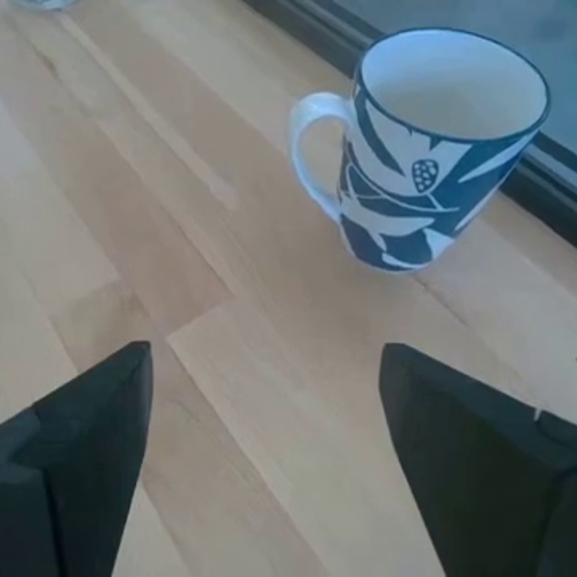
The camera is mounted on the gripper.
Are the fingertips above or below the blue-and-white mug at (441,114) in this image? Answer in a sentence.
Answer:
In the image, the fingertips are below the blue-and-white mug at (441,114).
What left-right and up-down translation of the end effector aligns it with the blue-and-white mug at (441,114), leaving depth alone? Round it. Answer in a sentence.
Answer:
To face the blue-and-white mug head-on, the hand should translate 11cm right and 5cm up.
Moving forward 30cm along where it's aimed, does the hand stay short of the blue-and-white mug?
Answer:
no
